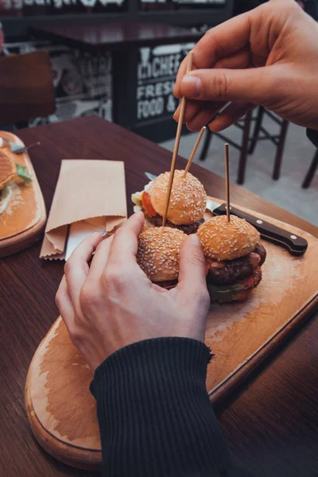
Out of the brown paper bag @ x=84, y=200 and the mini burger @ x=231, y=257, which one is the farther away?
brown paper bag
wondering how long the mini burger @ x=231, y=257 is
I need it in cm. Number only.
7
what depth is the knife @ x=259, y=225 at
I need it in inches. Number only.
20
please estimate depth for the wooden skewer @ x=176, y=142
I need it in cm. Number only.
42
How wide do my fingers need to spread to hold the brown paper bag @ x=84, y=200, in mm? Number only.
79
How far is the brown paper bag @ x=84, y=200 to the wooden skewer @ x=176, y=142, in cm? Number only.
14
